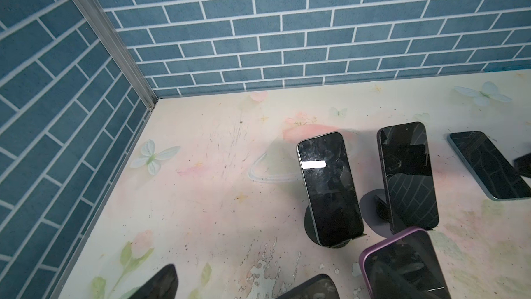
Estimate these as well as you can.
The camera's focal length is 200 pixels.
**Would nudging the dark phone at (321, 151) rightward in the camera's view give it more room from the purple-cased phone at (409, 231)?**
no

**Someone says the purple-cased phone at (409, 231) is farther from the camera than the dark phone at (321, 151). Are they right?**
no

**Which of the dark phone at (321, 151) or the purple-edged phone at (399, 264) could a straight wire from the camera reach using the shorter length?**
the purple-edged phone

**If the image is read out row by row starting from the top, is the dark phone at (321, 151) reached after the purple-edged phone at (399, 264)?**
no

**After a horizontal flip of the picture, which one should I tell a viewer is the leftmost, the purple-cased phone at (409, 231) or the dark phone at (321, 151)?**
the purple-cased phone

**Suppose the purple-edged phone at (399, 264) stays put and the gripper edges left from the camera's view. Does the gap between them shrink?**
no

